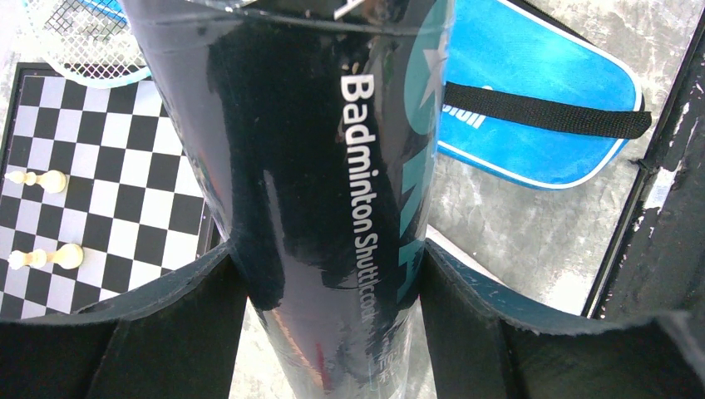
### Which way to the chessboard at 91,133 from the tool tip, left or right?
Easy: left.

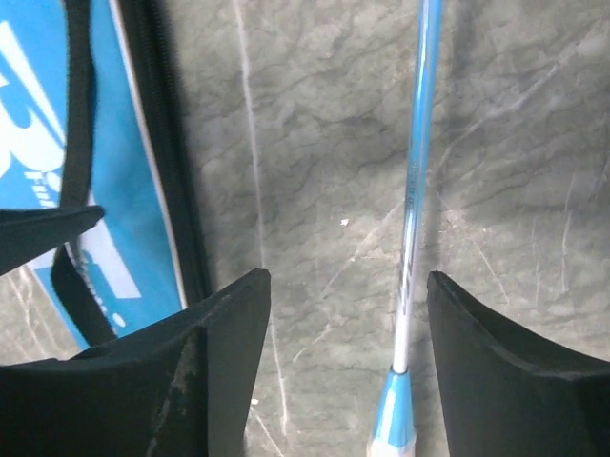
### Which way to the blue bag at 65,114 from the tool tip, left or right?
Easy: left.

